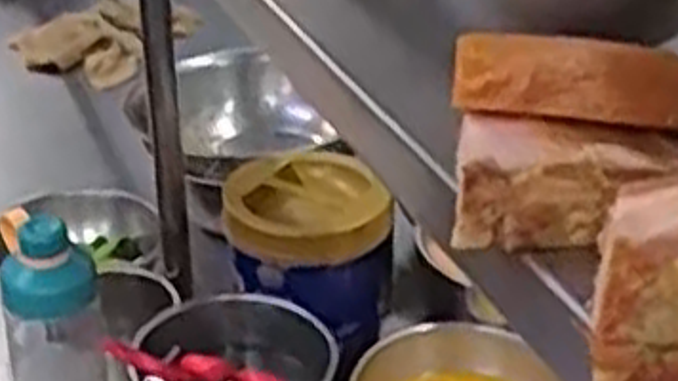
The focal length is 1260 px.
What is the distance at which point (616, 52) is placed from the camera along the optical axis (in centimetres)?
42.0

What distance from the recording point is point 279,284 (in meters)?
1.062

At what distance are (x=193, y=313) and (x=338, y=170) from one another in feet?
0.602

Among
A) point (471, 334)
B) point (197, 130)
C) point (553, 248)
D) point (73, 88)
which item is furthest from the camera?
point (73, 88)

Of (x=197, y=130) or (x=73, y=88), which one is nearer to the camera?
(x=197, y=130)

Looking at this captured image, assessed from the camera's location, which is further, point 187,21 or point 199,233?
point 187,21

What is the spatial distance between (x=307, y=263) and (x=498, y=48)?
2.144ft

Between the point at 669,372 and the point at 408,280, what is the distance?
3.178 feet

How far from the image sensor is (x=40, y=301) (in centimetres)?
87.4

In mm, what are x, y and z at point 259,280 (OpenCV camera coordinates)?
(-66, 76, 1061)

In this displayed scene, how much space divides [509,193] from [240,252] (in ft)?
2.321

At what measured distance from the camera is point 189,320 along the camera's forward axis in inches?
40.81

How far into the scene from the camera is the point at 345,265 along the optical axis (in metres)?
1.063

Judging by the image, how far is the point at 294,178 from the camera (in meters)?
1.103

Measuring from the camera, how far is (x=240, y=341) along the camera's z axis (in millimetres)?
1034

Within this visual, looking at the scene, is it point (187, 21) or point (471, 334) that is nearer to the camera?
point (471, 334)

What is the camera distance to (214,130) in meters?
1.391

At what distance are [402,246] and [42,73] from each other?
2.500 feet

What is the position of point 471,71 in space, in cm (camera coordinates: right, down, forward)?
(4.3, -3.9, 41.8)

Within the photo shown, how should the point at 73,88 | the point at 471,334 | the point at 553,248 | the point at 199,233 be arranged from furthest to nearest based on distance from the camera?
the point at 73,88 → the point at 199,233 → the point at 471,334 → the point at 553,248

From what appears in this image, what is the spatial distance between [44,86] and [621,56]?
148.7 cm

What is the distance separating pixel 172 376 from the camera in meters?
0.898

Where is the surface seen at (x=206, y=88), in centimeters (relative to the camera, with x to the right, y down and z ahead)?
(-14.6, -11.2, 138.3)
